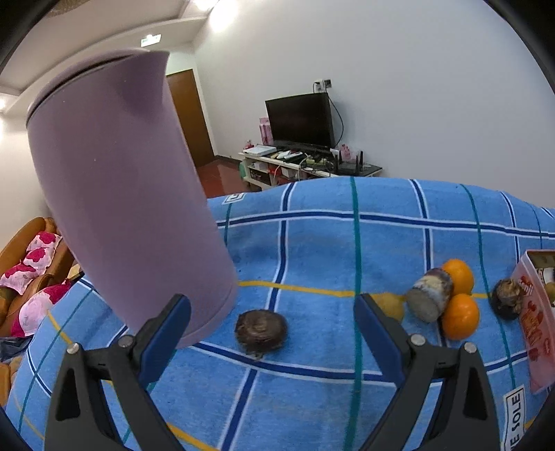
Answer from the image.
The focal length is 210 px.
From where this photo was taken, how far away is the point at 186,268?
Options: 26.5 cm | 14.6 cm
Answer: 14.6 cm
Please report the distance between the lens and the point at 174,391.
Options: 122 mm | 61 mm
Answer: 122 mm
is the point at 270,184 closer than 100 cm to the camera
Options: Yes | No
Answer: No
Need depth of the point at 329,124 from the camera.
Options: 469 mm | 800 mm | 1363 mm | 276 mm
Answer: 1363 mm
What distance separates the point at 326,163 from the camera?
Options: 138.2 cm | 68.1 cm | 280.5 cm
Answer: 138.2 cm
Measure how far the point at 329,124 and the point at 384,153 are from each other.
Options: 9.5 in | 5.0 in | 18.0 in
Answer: 18.0 in
